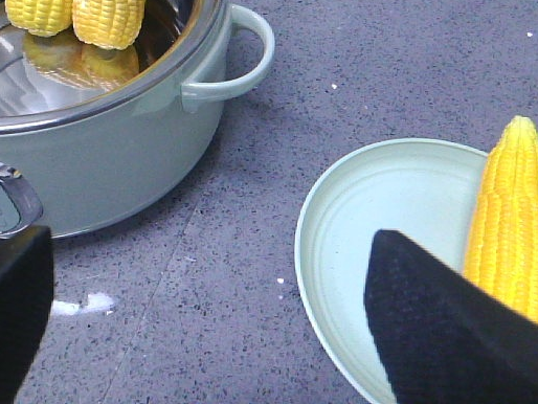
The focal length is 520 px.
| nearer to end effector the green plate located at (373, 206) vs the side handle located at (247, 49) | the green plate |
